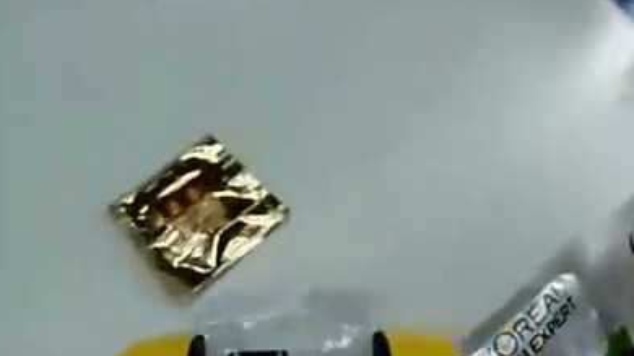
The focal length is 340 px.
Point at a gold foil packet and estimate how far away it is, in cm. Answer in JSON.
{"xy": [199, 212], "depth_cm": 15.3}
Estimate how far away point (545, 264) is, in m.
0.13
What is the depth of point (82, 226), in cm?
15.0
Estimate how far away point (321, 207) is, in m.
0.15
